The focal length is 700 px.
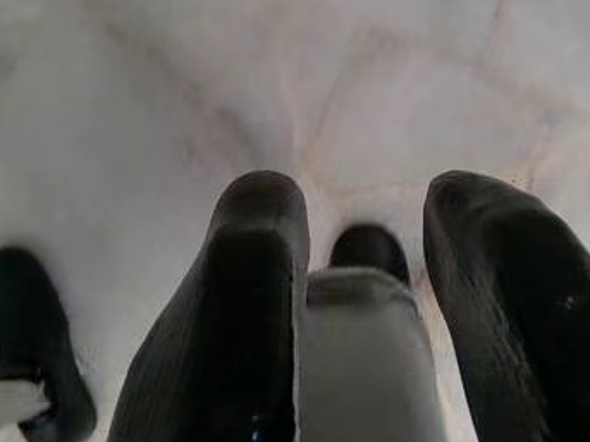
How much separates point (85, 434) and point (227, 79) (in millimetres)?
358

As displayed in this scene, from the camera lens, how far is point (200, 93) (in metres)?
0.658

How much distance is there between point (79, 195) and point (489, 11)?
16.71 inches

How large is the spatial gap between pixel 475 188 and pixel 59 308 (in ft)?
2.085

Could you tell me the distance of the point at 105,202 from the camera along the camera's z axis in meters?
0.671

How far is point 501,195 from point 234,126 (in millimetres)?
570

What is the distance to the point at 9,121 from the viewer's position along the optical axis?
2.242 feet

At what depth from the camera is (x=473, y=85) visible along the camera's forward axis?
62.1cm

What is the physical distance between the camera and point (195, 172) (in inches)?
25.97

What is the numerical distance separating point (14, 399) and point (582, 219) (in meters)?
0.500

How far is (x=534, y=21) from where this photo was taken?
612 millimetres

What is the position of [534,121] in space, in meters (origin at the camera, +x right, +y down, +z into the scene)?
(0.213, -0.089, 0.614)

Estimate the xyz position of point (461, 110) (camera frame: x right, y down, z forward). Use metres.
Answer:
(0.151, -0.100, 0.622)

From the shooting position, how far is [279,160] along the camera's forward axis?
0.648 meters

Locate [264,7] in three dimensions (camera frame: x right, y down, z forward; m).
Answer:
(-0.030, -0.204, 0.648)

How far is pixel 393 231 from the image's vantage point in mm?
633

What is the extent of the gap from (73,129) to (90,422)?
0.910ft

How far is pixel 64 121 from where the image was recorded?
676 mm
